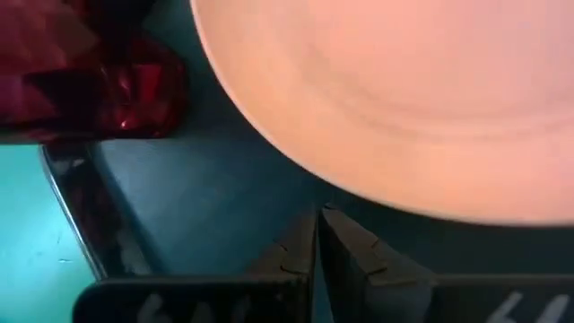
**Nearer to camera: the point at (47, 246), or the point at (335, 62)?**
The point at (335, 62).

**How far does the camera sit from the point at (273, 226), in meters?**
0.186 metres.

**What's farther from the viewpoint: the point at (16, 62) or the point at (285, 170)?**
The point at (285, 170).

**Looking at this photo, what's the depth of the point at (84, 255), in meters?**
0.221 metres.

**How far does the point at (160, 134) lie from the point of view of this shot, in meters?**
0.199 metres.

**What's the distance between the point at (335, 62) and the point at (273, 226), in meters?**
0.106 metres.

